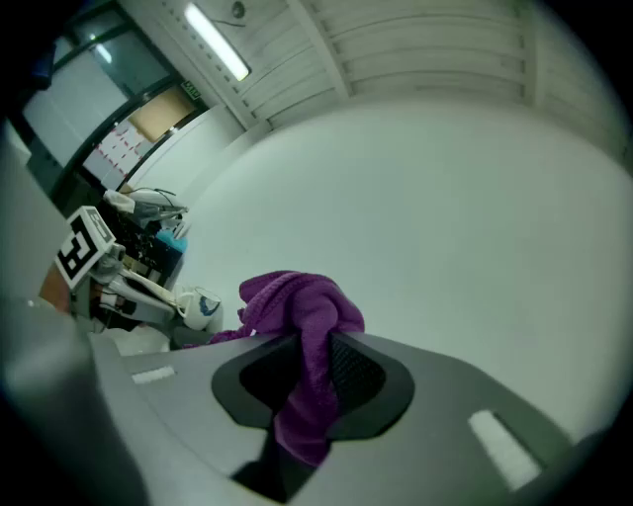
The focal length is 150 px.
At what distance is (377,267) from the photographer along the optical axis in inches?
9.05

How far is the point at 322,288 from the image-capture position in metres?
0.103

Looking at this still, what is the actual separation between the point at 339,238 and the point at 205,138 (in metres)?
2.745

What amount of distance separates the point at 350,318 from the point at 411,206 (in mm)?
258

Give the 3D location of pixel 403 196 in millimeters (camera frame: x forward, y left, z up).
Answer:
(275, -177, 118)

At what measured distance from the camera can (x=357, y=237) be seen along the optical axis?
275mm

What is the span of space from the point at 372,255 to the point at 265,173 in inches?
29.47

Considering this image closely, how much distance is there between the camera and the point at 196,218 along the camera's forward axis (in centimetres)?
96.3

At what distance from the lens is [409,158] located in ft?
1.066

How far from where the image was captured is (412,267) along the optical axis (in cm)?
20.3

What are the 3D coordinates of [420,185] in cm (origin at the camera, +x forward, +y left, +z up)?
(26.8, -22.1, 14.6)

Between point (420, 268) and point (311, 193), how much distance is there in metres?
0.352

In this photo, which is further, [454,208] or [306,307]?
[454,208]

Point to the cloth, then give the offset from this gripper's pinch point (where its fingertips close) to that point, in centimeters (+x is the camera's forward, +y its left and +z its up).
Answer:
(296,317), offset (-0.8, 0.8, 0.8)

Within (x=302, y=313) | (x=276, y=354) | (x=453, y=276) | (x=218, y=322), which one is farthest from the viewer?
(x=218, y=322)

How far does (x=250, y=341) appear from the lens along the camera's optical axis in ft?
0.244

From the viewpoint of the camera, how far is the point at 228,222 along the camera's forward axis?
595 mm

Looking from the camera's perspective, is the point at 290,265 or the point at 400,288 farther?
the point at 290,265
